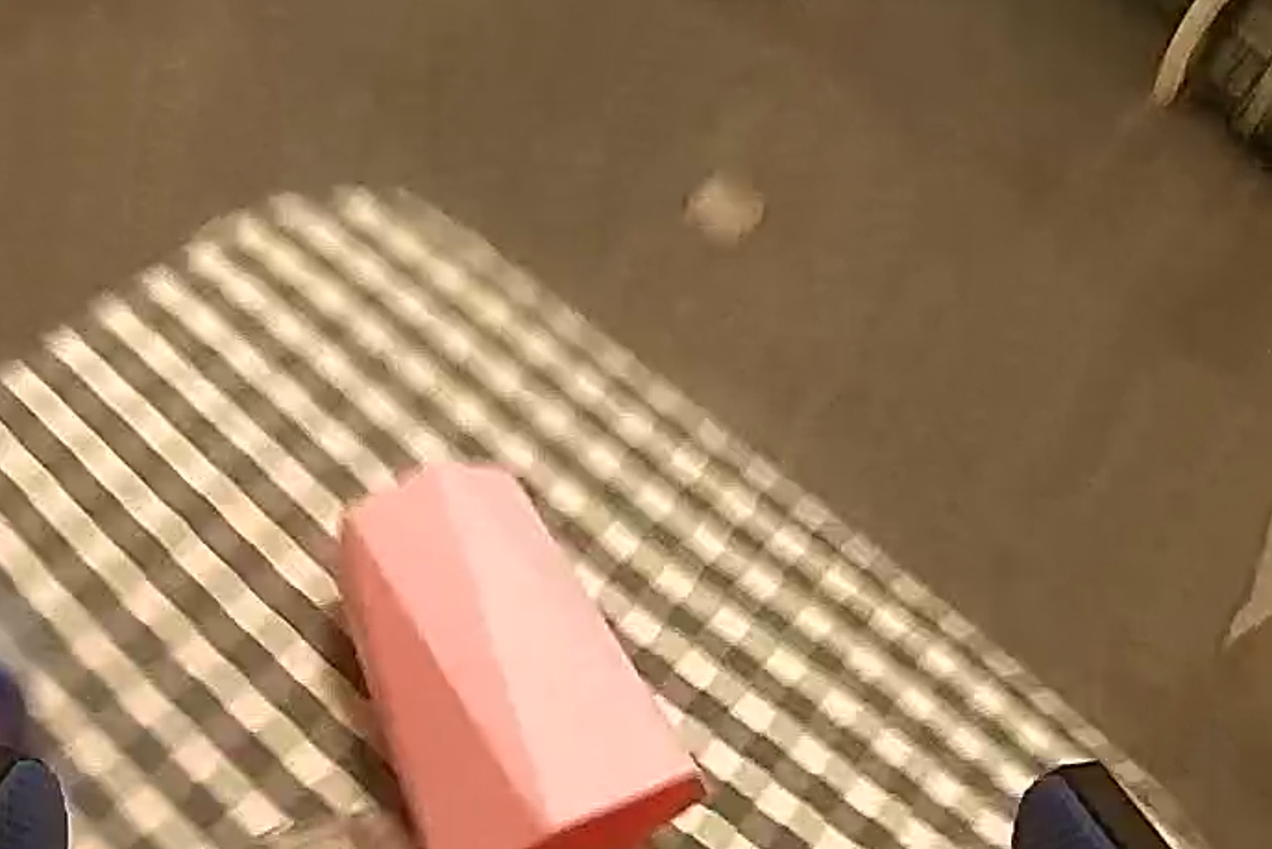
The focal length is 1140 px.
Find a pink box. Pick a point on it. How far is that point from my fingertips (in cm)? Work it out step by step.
Where the fingertips would meet: at (554, 746), depth ~ 12.9 cm
Pink box: at (540, 762), depth ~ 22.3 cm
Forward = object depth - fingertip depth = 22.3 - 12.9 = 9.4 cm
Right of the fingertips ~ -0.2 cm
Down from the fingertips ~ 3.0 cm
Total distance = sqrt(forward**2 + right**2 + down**2) = sqrt(9.4**2 + (-0.2)**2 + 3.0**2) = 9.9 cm
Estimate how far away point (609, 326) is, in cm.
108.4
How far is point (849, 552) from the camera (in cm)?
34.7
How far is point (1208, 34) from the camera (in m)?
1.67
